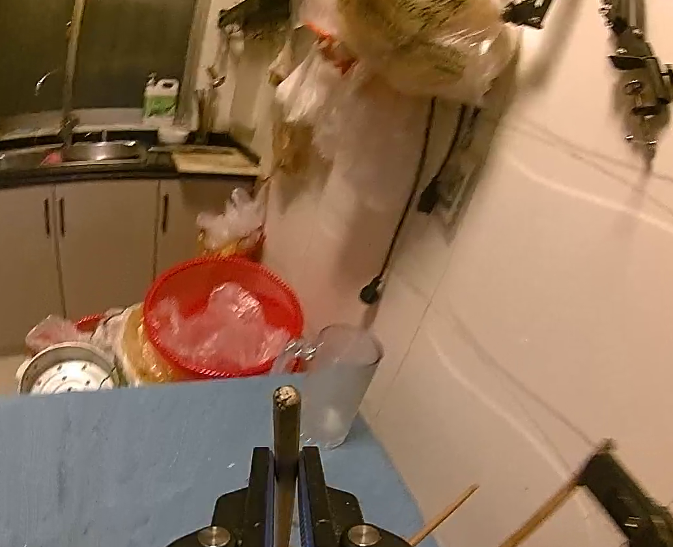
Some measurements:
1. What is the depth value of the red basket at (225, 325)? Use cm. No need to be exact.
Looks like 73 cm.
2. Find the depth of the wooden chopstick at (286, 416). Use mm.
It's roughly 100 mm from the lens.
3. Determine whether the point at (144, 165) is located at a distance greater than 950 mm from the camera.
Yes.
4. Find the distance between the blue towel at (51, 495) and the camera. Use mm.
I'd estimate 302 mm.
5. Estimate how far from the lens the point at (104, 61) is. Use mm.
1434 mm.
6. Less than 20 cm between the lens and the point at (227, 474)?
No.
